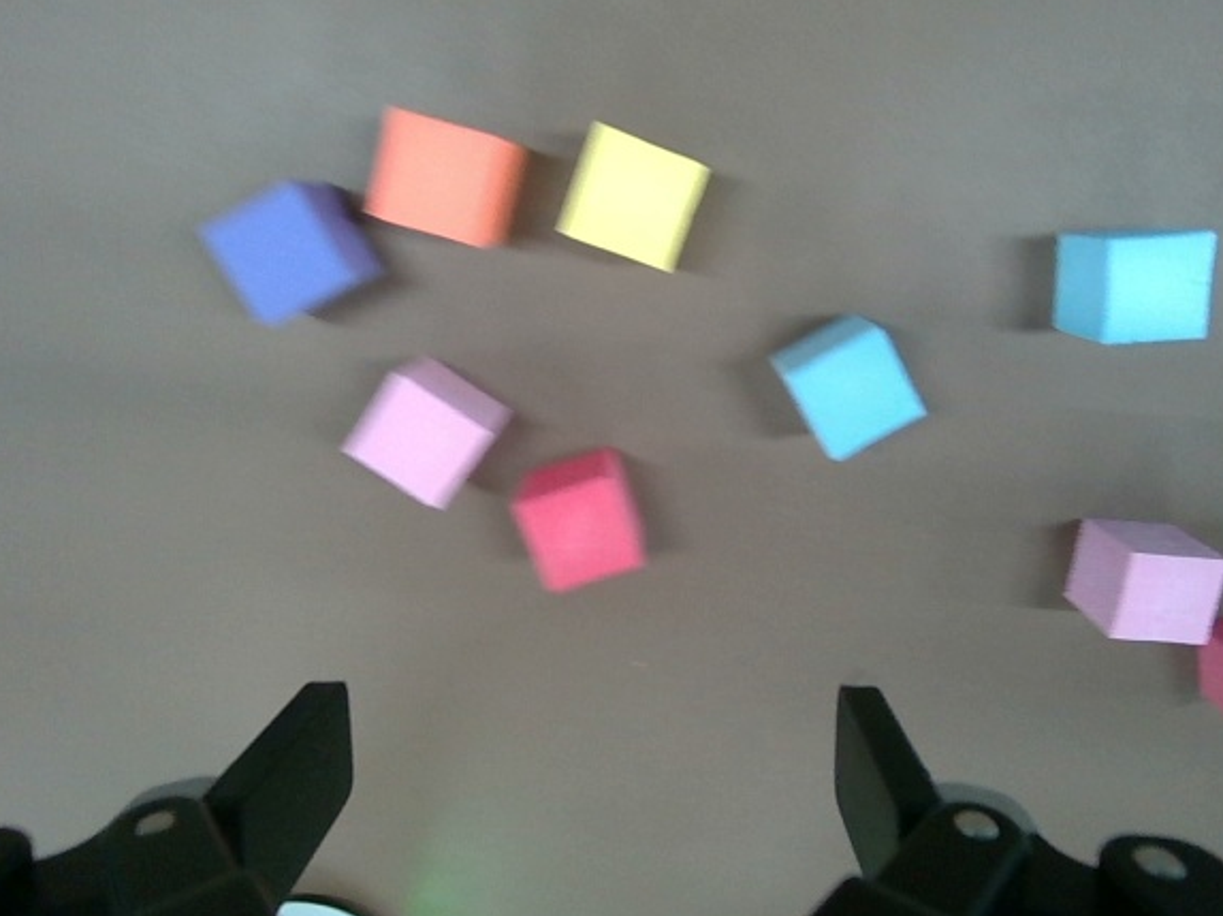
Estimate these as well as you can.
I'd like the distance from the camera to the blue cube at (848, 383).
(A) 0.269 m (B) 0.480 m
(B) 0.480 m

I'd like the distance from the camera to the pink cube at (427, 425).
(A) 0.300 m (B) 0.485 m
(B) 0.485 m

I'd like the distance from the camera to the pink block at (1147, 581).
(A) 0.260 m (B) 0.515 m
(B) 0.515 m

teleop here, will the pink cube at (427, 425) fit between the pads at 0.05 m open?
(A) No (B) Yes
(A) No

